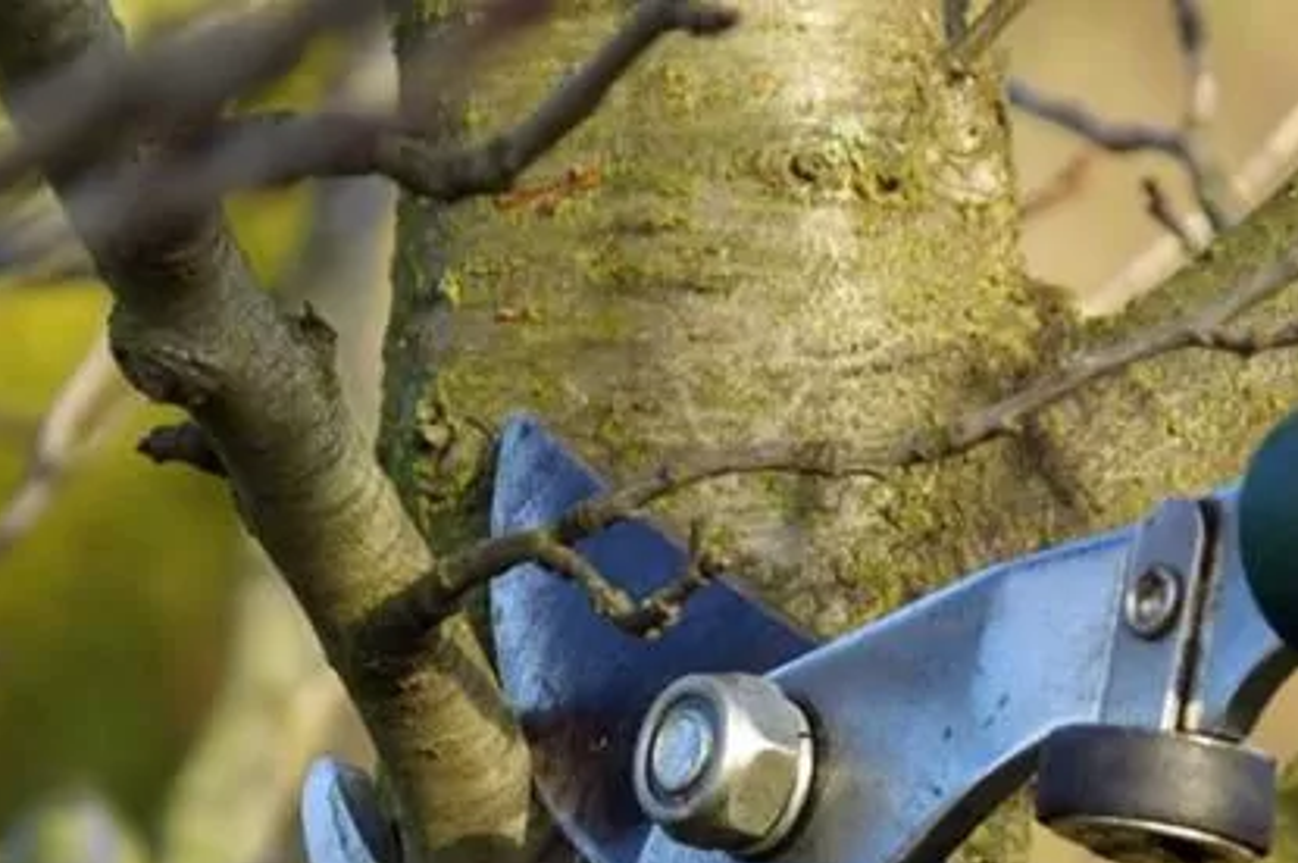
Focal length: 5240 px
Question: Estimate the real-world distance between the thin twig at <993, 417> and the surface at <774, 773>. Tell me briefly.
Answer: Straight line: 1.9 inches.

Question: Where along the depth axis is the surface at <774, 773>, counting from the camera? Tell me briefly.
Answer: Somewhere near 23.6 inches.

Question: What's the z-distance of the pivot bolt at <724, 764> from the camera? Tell me briefly.
Answer: Around 23.5 inches.

Question: Camera-to-thin twig at <993, 417> range? Answer in a sentence.
Answer: I'd estimate 23.1 inches.

Question: What's the z-distance of the surface at <1211, 429> from the camera? Answer in a sentence.
Answer: I'd say 26.5 inches.

Question: Can you tell how far the surface at <849, 261> is from the camera? Answer in a sentence.
Answer: The depth is 26.1 inches.

Question: From the camera, how far is the surface at <786, 64>? Tell me briefly.
Answer: Around 26.3 inches.

Question: Can you estimate how far the surface at <786, 64> is from the pivot bolt at <724, 764>? Answer in a sentence.
Answer: It comes to 4.5 inches.

